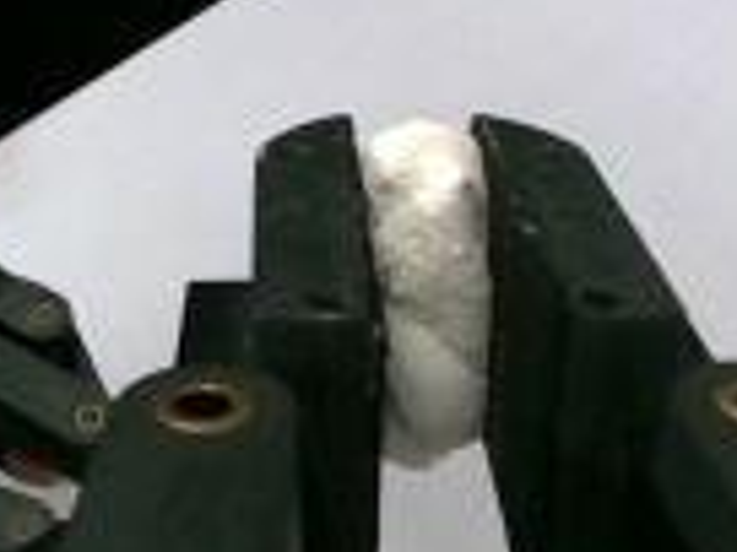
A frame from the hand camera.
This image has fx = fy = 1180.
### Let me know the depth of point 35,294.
21.5 cm.

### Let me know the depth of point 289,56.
43.7 cm.

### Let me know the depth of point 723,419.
7.1 cm.

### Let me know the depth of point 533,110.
34.9 cm.

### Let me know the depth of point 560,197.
9.4 cm.

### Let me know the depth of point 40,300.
21.5 cm.

